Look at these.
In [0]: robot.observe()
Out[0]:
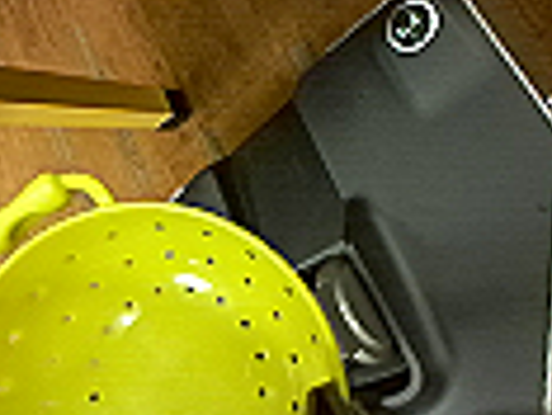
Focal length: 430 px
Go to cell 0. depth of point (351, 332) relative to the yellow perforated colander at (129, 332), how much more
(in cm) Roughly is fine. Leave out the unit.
31
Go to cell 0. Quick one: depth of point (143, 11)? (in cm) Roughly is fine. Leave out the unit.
113
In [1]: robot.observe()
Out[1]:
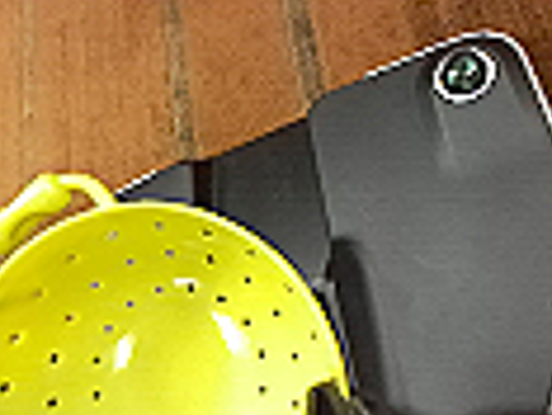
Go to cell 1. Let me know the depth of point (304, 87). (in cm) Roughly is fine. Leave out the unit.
85
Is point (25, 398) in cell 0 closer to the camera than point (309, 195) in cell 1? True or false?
true
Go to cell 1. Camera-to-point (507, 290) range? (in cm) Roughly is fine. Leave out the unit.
38
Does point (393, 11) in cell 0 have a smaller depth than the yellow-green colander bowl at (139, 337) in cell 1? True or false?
false
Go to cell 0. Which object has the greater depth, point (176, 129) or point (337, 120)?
point (176, 129)
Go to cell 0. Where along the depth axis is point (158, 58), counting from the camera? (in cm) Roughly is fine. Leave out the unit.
112
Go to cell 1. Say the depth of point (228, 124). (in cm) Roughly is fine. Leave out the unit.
92
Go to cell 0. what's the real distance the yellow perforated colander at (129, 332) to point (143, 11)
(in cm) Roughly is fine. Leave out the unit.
118
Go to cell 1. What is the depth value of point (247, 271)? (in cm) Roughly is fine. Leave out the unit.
16
